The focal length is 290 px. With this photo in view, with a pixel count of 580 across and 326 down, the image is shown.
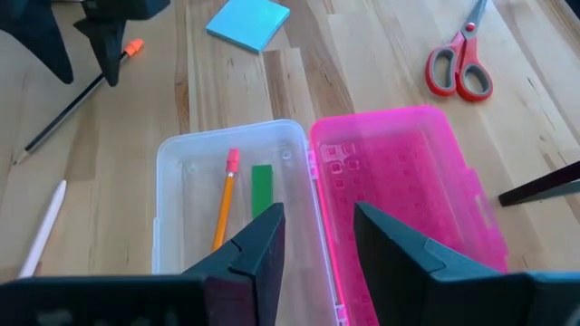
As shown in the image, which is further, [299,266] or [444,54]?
[444,54]

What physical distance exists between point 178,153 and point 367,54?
0.240 metres

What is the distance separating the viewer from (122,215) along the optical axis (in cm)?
27.1

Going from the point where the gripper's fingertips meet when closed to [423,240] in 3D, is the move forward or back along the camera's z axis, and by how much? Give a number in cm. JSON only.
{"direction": "back", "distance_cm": 3.5}

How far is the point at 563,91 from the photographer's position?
0.332 m

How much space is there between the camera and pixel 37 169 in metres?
0.287

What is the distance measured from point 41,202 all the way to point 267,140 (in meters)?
0.221

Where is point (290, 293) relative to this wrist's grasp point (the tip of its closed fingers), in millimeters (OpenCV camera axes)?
(-14, 91, 137)

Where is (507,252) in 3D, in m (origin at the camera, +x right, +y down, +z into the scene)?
(0.193, 0.080, 0.264)

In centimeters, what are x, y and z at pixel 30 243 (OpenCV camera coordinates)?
(-23.6, 7.1, 26.0)

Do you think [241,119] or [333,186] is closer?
[333,186]

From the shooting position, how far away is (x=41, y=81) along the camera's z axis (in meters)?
0.327

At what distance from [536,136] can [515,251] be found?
131 millimetres

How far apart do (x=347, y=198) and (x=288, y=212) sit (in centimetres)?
5.7

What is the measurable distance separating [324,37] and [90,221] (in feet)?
1.045

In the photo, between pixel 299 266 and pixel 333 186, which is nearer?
pixel 299 266

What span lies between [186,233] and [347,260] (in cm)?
14.6

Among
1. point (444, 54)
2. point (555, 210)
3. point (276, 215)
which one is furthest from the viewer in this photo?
point (444, 54)

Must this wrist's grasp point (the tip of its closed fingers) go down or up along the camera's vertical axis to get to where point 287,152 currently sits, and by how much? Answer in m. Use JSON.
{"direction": "up", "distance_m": 0.030}

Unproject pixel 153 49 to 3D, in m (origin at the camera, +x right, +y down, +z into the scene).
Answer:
(-0.168, -0.136, 0.347)

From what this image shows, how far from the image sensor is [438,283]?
0.180 feet

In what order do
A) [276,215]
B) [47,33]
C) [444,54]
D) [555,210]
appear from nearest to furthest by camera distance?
[276,215], [47,33], [555,210], [444,54]

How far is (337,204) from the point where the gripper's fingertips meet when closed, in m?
0.171

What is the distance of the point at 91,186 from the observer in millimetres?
281

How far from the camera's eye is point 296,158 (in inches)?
11.43

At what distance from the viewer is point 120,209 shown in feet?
0.896

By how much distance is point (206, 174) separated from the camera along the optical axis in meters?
0.287
